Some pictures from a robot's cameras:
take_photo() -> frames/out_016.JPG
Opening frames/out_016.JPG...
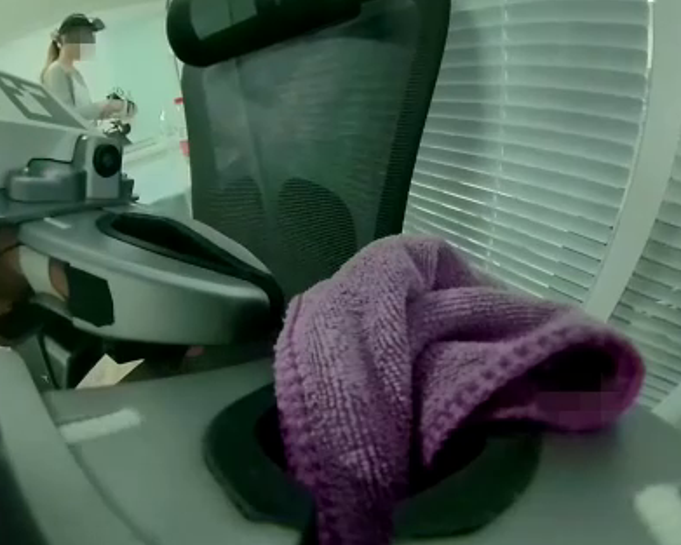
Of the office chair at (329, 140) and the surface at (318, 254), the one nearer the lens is the office chair at (329, 140).
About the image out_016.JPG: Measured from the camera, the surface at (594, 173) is 18.3 cm away.
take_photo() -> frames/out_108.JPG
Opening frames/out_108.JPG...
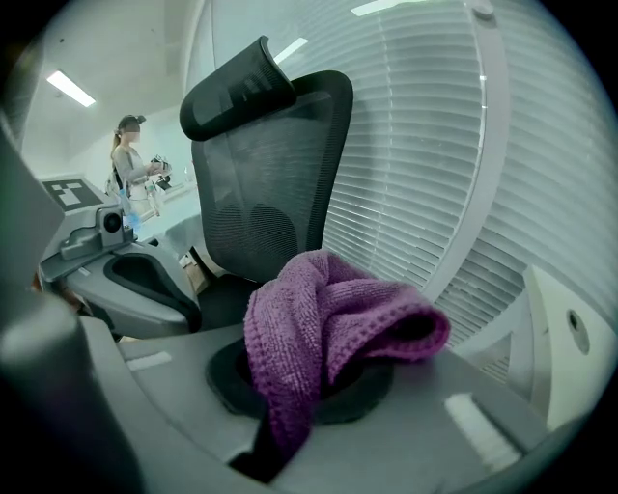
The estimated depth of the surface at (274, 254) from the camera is 37.8 cm.
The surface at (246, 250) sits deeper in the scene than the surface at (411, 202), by 17.5 cm.
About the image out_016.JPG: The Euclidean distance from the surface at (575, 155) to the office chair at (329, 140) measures 29.8 cm.
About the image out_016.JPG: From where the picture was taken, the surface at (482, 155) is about 28.7 cm away.
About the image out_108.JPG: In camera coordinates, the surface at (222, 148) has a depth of 32.9 cm.
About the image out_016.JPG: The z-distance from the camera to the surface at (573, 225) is 23.1 cm.
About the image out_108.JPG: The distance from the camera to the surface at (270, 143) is 27.4 cm.
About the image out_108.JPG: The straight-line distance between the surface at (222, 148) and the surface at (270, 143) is 17.5 cm.
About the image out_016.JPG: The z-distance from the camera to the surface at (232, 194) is 44.5 cm.
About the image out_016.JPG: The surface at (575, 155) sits 19.1 cm from the camera.
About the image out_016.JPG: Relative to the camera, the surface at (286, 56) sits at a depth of 29.6 cm.
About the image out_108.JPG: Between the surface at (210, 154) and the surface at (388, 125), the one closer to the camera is the surface at (388, 125).
